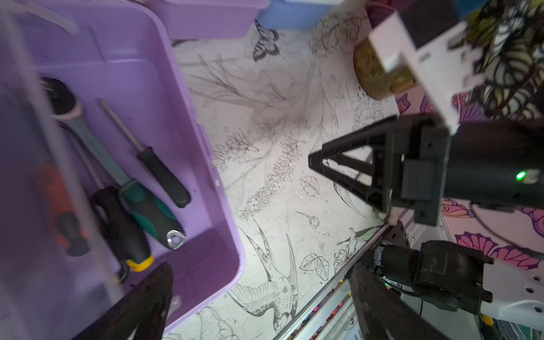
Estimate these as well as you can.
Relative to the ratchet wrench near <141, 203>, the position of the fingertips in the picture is lower.
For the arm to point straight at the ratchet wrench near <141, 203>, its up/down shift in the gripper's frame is 0.04 metres down.
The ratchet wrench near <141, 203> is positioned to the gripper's left.
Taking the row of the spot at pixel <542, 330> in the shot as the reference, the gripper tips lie above it.
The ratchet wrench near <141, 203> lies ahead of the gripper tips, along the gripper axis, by 0.10 metres.
